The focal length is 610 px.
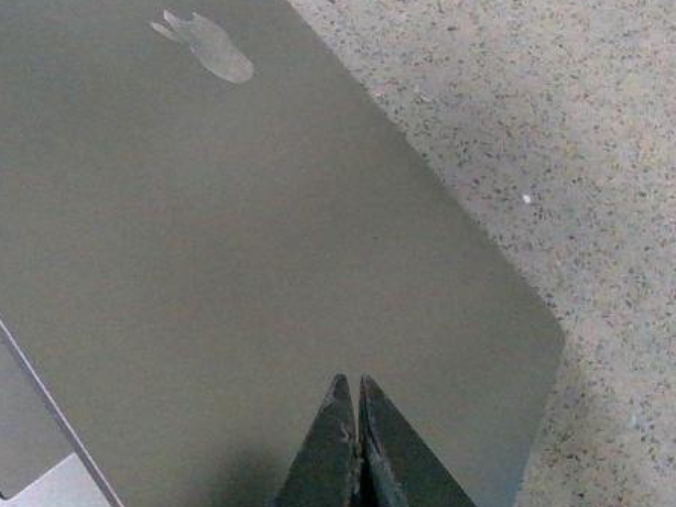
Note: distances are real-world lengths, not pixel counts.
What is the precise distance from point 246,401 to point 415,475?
5.3 centimetres

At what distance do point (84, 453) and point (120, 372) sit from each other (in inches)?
0.62

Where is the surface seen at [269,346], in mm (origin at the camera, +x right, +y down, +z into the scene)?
(-15, 21, 134)

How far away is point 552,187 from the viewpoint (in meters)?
0.30

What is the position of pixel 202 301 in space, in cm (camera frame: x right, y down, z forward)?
(-2.9, 1.0, 12.8)

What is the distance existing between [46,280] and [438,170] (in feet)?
0.68

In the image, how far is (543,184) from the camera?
0.30 meters

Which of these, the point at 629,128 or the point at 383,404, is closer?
the point at 383,404

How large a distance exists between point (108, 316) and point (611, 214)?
25.6 cm

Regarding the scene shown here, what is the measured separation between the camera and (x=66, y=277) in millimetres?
112

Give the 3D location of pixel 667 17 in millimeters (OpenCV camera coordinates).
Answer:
(181, -130, 347)

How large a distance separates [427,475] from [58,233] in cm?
8.5

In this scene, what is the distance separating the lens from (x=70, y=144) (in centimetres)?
13.1

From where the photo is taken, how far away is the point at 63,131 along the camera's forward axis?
0.434 ft

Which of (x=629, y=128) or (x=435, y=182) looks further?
(x=629, y=128)

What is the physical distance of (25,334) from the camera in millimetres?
101

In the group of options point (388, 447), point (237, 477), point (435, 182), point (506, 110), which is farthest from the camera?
point (506, 110)

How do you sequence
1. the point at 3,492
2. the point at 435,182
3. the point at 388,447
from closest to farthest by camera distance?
the point at 388,447 → the point at 3,492 → the point at 435,182

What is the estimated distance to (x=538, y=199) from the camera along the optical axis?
292 millimetres

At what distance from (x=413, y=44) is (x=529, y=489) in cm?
21.0

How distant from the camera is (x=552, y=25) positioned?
32.7cm

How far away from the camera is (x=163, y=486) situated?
0.326ft

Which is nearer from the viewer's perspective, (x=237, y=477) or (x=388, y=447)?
(x=388, y=447)
